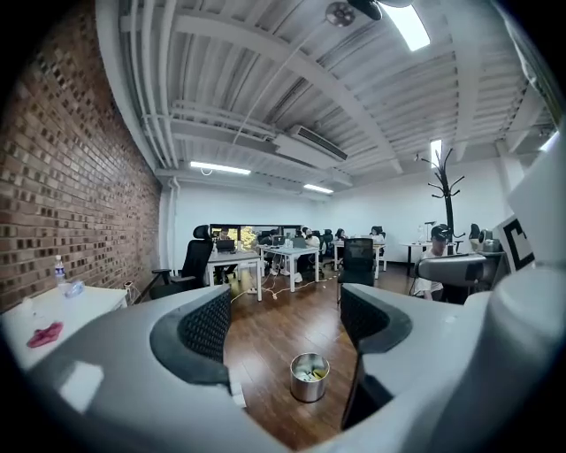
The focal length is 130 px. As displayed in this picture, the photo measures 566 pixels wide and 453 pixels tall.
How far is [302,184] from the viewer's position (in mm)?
4838

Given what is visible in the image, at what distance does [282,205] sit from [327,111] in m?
3.50

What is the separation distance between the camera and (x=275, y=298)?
2.04 meters

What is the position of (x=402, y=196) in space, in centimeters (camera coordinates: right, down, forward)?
(342.6, -72.4, 311.9)

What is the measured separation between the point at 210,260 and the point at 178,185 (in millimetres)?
2333

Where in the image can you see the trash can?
[309,378]

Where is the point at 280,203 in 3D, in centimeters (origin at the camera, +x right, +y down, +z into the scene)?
(-16.5, -68.7, 486.0)

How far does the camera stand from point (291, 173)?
4.08 metres

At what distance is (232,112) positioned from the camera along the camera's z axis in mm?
1534

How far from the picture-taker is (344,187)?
15.173ft

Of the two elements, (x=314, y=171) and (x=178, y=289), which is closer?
(x=178, y=289)

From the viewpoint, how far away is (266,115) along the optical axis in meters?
1.79

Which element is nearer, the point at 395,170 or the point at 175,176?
the point at 175,176

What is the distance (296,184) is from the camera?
15.271 feet

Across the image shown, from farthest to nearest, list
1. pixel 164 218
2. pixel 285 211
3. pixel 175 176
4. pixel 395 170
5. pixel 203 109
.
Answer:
pixel 285 211 > pixel 395 170 > pixel 164 218 > pixel 175 176 > pixel 203 109

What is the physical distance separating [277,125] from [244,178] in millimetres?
1762

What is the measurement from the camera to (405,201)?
10.066 ft

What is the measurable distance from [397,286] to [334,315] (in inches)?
61.34
